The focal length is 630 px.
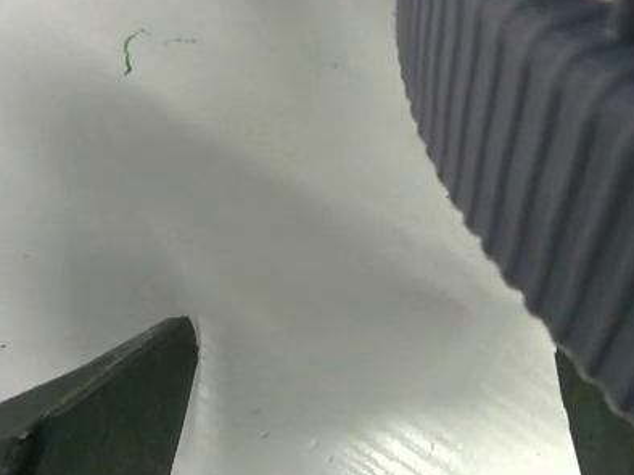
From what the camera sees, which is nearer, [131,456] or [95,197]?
[131,456]

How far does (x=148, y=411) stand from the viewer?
0.123 m

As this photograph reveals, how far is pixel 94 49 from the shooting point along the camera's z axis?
14.4cm

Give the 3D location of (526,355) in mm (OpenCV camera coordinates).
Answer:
(55, 31, 160)

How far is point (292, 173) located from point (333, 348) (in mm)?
44

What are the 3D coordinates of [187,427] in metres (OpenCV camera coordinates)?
(-0.031, 0.046, 0.157)

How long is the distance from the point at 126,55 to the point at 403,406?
0.351 ft

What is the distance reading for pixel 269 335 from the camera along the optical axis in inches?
6.11

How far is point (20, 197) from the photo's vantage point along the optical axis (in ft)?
0.485

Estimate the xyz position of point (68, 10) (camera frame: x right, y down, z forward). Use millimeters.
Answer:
(-55, -50, 143)

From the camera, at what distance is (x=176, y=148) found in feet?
0.486

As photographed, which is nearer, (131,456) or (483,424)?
(131,456)

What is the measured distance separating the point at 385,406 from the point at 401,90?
79mm

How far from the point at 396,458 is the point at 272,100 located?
95 millimetres

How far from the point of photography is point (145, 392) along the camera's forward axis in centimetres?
12.1

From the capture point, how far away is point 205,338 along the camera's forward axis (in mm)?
154

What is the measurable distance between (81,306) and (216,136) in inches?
1.98

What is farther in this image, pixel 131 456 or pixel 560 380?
pixel 560 380

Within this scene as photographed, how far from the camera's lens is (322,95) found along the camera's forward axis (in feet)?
0.487

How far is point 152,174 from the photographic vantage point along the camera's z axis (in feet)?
0.488
